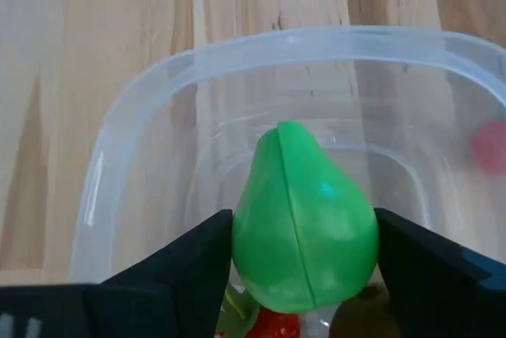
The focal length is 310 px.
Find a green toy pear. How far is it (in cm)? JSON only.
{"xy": [305, 224], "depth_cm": 8.1}
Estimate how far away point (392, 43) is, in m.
0.153
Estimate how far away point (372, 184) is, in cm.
14.5
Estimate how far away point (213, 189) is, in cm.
15.7
